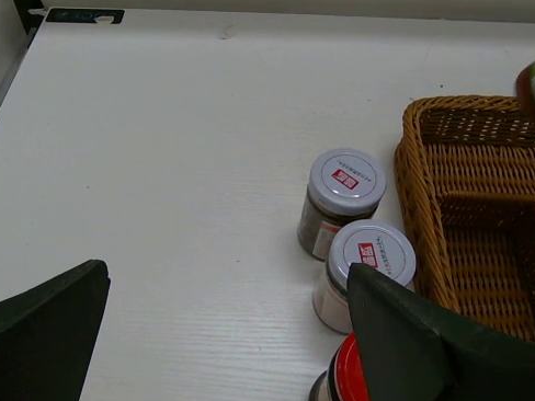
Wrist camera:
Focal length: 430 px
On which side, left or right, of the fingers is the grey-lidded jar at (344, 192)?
Right.
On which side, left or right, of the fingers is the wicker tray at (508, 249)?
Right.
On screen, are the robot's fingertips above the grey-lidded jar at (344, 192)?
No.
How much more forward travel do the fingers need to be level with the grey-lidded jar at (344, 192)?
Approx. 15.1 centimetres.
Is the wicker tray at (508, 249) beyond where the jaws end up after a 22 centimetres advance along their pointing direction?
No.
